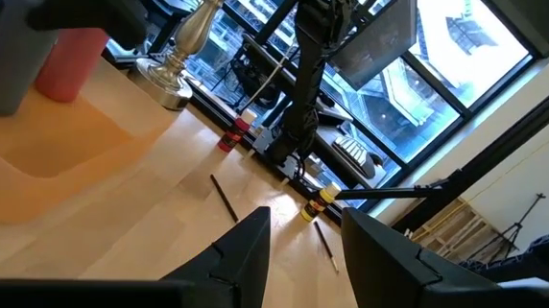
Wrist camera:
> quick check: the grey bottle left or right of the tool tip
Left
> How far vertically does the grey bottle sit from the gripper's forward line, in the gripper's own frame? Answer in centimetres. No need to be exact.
Up by 6 centimeters
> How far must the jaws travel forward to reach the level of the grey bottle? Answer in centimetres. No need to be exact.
~22 centimeters
